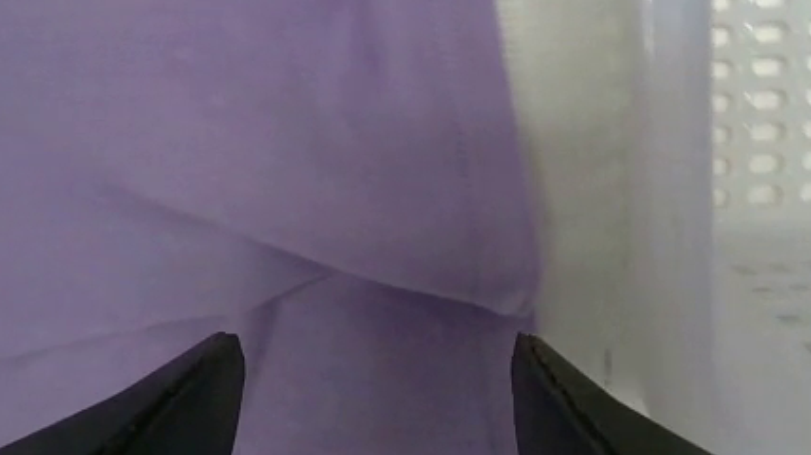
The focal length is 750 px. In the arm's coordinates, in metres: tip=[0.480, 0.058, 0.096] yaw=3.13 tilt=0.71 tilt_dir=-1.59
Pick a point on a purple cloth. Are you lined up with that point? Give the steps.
Purple cloth: pixel (80, 167)
Where the gripper would land if it went straight down: (387, 275)
Error right in the image ≈ -0.092 m
Error up in the image ≈ 0.033 m
Image right, in the arm's axes = (cos(yaw), sin(yaw)) = (cos(3.13), sin(3.13)) = (-1.000, 0.012)
Image up, in the arm's axes = (-sin(yaw), cos(yaw)) = (-0.012, -1.000)
Move = error right · image right + error up · image up = -0.092 · (-1.000, 0.012) + 0.033 · (-0.012, -1.000) = (0.092, -0.034) m
Target = tip + move = (0.480, 0.058) + (0.092, -0.034) = (0.572, 0.024) m
Length of the move = √(0.092² + (-0.034)²) = 0.098 m
Lined up (within 0.02 m)? 0.098 ≥ 0.02, so no
